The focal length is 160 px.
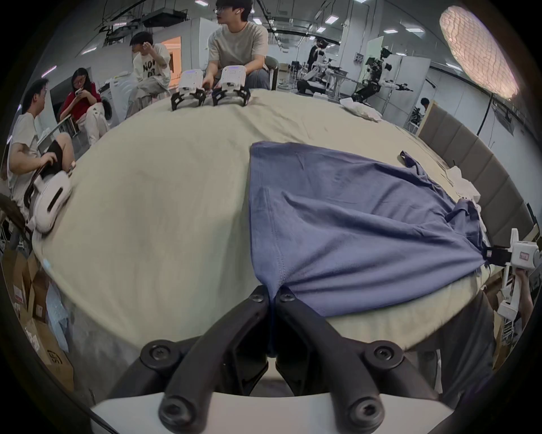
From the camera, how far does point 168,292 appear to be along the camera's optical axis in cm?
13.9

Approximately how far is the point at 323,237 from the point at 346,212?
52 millimetres

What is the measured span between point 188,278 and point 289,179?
7.69 inches

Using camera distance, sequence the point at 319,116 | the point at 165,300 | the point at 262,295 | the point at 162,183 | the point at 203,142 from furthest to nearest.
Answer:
the point at 319,116 → the point at 203,142 → the point at 162,183 → the point at 165,300 → the point at 262,295

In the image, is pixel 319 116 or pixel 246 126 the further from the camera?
pixel 319 116

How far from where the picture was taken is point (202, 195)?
224mm

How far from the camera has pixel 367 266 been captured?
0.164 m

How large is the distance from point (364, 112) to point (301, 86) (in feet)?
11.283

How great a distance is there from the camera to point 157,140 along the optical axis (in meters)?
0.328

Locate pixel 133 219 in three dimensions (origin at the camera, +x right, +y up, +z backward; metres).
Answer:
(-0.212, -0.003, -0.186)

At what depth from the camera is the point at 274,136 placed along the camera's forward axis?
0.352 m

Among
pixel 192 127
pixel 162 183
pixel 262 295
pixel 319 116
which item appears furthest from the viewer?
pixel 319 116

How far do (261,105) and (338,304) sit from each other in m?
0.660

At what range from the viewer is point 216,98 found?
1.716 feet

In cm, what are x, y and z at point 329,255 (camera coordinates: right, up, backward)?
(6.4, -4.2, -16.6)

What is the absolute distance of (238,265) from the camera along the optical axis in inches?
6.63

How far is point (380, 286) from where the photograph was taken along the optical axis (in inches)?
5.99

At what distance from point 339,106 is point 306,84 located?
3256 millimetres

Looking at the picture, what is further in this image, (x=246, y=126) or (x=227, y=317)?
(x=246, y=126)

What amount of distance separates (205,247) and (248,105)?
582 millimetres

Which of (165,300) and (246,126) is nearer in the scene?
(165,300)

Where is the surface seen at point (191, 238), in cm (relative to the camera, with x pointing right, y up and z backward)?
(-9.9, -2.6, -18.1)

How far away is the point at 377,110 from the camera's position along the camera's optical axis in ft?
8.523
